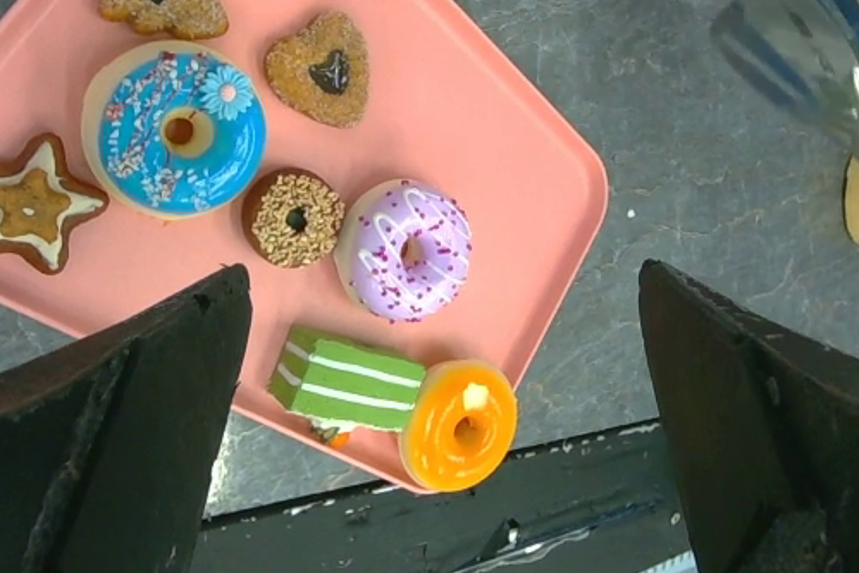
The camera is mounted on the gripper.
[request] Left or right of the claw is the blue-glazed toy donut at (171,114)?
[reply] left
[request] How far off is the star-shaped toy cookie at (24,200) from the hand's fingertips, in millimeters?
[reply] 176
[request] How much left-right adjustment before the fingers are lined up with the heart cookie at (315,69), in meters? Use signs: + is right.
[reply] -0.058
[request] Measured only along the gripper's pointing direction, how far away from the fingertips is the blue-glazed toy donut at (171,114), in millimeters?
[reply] 111
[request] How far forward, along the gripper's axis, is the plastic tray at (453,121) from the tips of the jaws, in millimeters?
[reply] 183
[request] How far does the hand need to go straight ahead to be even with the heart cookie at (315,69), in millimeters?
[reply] 158
